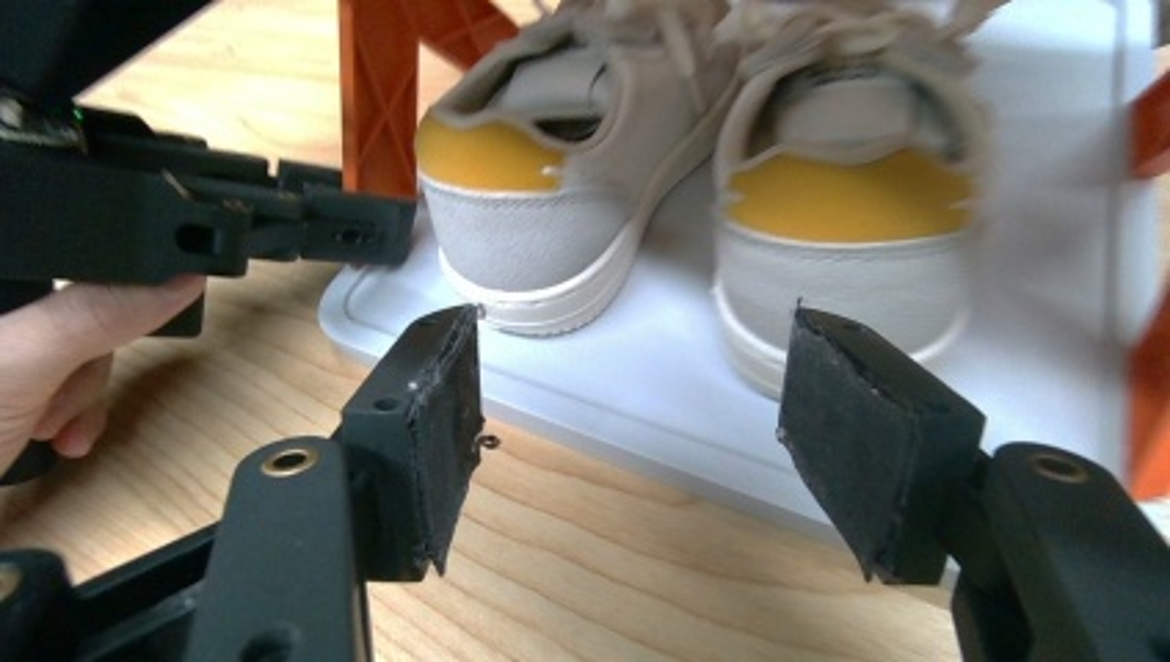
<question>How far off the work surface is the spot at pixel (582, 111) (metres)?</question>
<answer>Approximately 0.060 metres</answer>
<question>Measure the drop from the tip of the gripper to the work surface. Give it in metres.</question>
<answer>Approximately 0.064 metres</answer>
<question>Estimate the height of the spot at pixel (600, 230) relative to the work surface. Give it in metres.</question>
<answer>Approximately 0.039 metres</answer>
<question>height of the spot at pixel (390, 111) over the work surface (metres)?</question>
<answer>Approximately 0.045 metres</answer>
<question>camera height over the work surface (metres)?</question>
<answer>Approximately 0.159 metres</answer>
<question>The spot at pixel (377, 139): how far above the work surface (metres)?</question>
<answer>Approximately 0.042 metres</answer>
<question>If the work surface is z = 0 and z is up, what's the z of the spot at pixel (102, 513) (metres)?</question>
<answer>Approximately 0.000 metres</answer>
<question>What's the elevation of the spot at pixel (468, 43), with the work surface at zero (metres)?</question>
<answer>Approximately 0.042 metres</answer>
